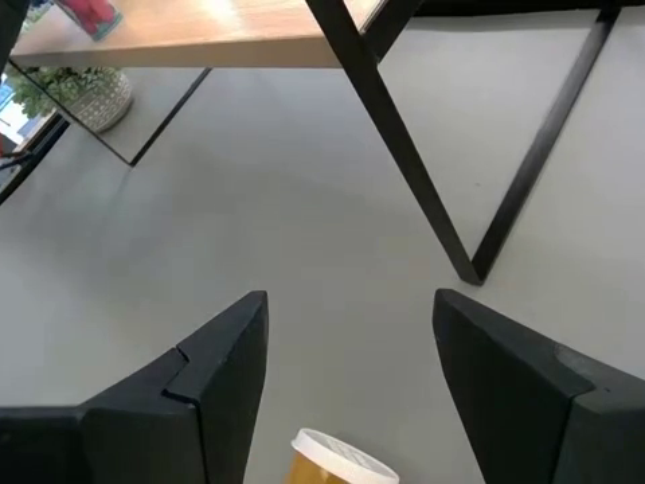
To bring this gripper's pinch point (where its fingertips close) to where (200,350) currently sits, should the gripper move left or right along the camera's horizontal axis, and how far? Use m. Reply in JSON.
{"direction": "left", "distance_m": 0.030}

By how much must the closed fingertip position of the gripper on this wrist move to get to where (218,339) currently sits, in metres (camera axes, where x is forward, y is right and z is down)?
(-0.031, -0.028, -0.001)

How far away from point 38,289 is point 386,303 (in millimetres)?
382

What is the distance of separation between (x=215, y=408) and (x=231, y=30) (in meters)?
0.14

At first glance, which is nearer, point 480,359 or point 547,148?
point 480,359

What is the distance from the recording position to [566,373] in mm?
68

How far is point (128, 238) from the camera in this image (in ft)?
1.35

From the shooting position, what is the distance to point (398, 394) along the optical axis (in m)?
0.21

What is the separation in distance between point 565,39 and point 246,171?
249mm

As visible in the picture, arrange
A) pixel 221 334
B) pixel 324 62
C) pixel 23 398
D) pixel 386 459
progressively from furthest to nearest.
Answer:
1. pixel 23 398
2. pixel 386 459
3. pixel 324 62
4. pixel 221 334

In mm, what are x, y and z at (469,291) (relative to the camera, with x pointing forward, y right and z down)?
(225, 75, 25)

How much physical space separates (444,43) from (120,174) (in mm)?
361

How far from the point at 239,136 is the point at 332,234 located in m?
0.17

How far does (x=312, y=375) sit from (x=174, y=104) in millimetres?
399

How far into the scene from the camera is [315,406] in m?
0.23

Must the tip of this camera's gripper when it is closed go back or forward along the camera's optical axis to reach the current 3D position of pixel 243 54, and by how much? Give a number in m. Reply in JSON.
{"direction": "forward", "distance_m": 0.052}

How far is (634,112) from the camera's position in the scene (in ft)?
0.76

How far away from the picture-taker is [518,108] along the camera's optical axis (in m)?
0.27

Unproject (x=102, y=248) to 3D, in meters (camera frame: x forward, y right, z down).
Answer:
(0.425, -0.213, 0.006)

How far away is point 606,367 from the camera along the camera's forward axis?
7.0cm

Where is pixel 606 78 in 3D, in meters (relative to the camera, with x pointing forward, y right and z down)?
(0.250, 0.162, -0.093)

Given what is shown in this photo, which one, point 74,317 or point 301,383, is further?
point 74,317

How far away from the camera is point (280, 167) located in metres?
0.35

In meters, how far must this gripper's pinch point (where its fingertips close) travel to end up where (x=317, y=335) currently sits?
0.15

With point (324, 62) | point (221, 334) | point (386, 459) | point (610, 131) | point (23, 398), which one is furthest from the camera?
point (23, 398)

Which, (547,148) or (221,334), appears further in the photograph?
(547,148)

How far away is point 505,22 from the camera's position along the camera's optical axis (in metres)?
0.31
